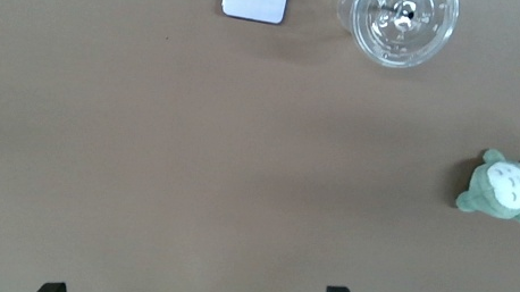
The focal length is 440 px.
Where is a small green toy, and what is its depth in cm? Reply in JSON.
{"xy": [505, 189], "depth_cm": 55.5}
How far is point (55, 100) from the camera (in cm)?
57.4
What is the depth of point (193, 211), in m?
0.63
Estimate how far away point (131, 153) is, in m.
0.60
